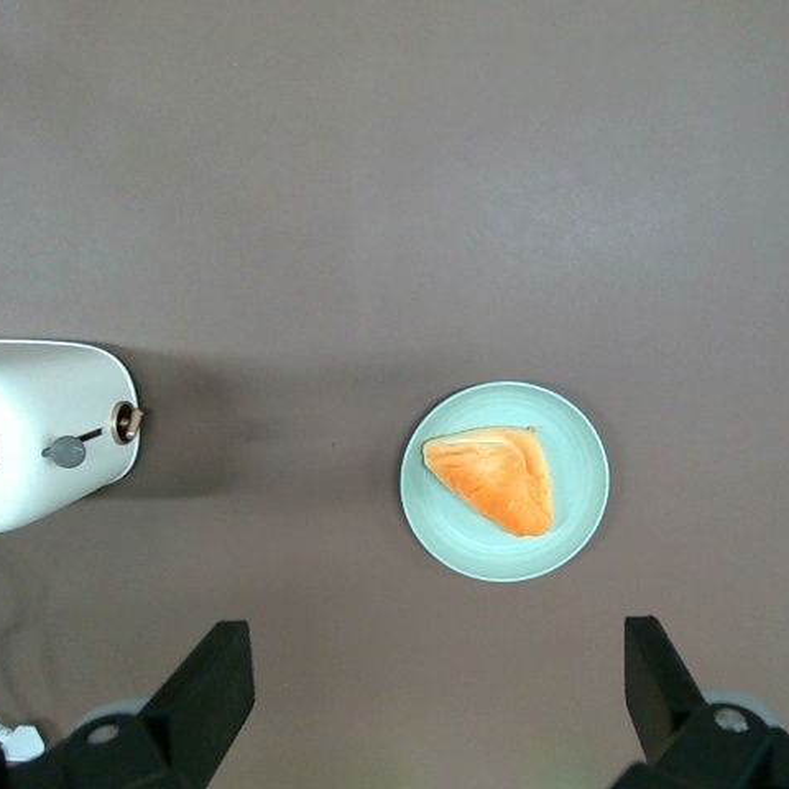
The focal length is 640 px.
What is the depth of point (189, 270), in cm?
58.5
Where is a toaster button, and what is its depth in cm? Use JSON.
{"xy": [66, 452], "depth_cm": 46.0}
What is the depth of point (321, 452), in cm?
61.7
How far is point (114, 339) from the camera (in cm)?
59.2
